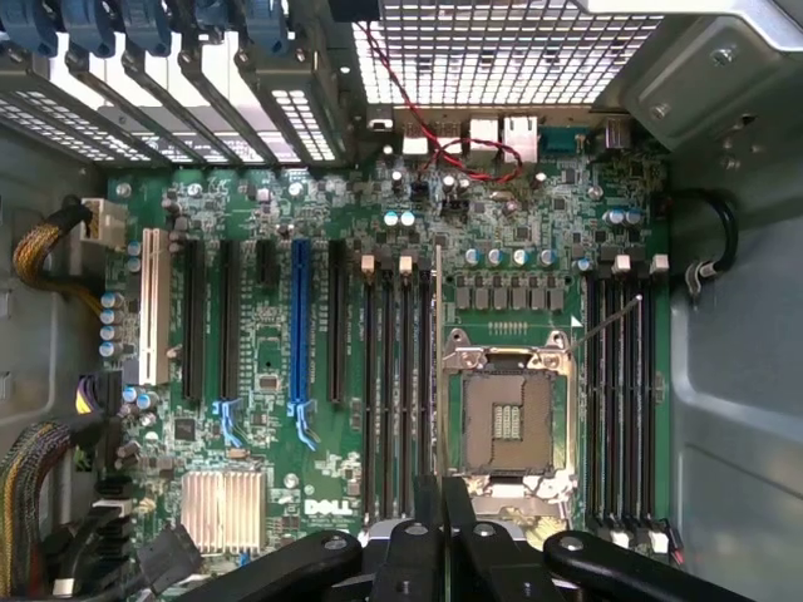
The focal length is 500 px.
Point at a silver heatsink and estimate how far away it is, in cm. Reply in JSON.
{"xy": [226, 512], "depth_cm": 27.3}
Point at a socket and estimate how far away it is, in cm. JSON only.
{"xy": [507, 422], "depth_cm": 27.6}
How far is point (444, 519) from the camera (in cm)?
11.4
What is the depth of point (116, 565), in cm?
27.3
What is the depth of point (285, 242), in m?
0.283
